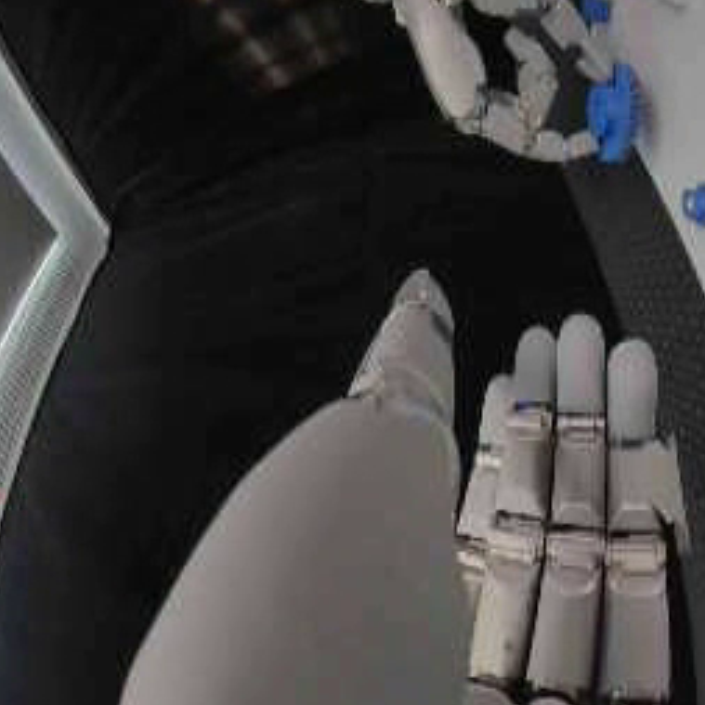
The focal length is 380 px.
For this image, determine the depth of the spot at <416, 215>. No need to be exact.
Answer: 105 cm.
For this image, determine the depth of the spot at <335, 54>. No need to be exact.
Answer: 129 cm.
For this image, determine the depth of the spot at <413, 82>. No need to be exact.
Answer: 132 cm.
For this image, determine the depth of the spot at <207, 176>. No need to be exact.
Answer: 156 cm.
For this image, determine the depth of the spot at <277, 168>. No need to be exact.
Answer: 144 cm.
